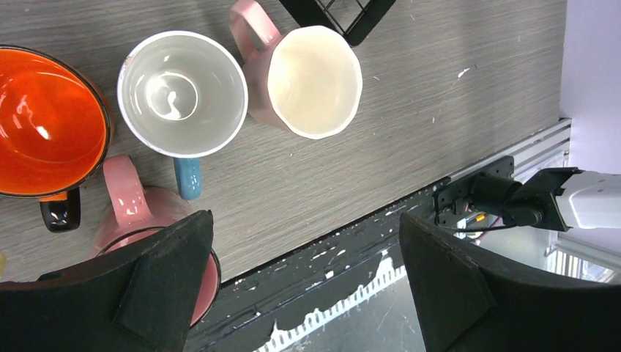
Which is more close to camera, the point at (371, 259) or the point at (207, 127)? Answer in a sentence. That would be the point at (207, 127).
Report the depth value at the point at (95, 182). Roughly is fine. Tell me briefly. 0.28 meters.
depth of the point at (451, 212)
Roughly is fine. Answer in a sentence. It's 0.52 meters away.
